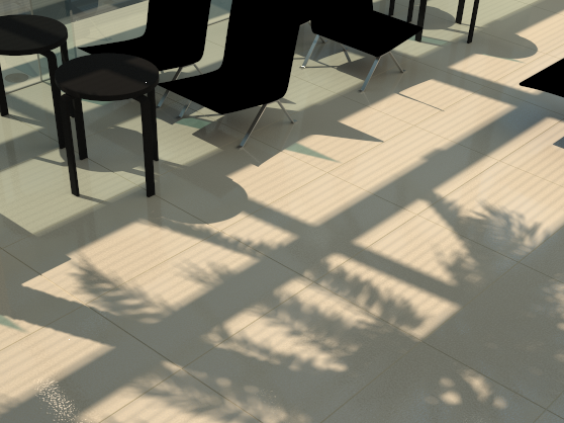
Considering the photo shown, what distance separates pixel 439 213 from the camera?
6293 mm

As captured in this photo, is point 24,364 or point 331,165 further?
point 331,165

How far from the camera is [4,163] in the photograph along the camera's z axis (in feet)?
21.7

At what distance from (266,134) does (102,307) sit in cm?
248

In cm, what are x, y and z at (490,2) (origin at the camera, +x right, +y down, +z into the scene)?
(231, -227, 1011)

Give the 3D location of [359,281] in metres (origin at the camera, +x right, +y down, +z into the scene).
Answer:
(0.49, 0.44, 5.54)

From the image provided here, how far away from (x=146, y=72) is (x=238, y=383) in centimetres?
244

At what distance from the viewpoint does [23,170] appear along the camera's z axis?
6528 mm

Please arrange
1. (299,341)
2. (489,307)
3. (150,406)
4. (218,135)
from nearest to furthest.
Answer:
(150,406), (299,341), (489,307), (218,135)

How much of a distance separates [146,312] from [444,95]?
12.8 feet

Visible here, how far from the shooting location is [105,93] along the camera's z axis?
5.86 metres

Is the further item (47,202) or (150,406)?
(47,202)

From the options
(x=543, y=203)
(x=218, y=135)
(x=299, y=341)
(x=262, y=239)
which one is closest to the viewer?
(x=299, y=341)

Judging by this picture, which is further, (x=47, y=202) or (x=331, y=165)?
(x=331, y=165)

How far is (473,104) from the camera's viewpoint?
7.84 m

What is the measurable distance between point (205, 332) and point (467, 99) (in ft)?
12.8

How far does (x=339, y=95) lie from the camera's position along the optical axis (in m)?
7.87

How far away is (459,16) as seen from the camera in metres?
9.46

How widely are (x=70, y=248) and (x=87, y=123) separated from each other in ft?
5.72

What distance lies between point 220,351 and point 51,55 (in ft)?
8.98

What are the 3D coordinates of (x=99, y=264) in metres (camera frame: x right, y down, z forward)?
(-1.14, 0.34, 5.58)

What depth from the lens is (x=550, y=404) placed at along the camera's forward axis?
4.66 metres

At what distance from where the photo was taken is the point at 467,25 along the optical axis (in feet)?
31.1
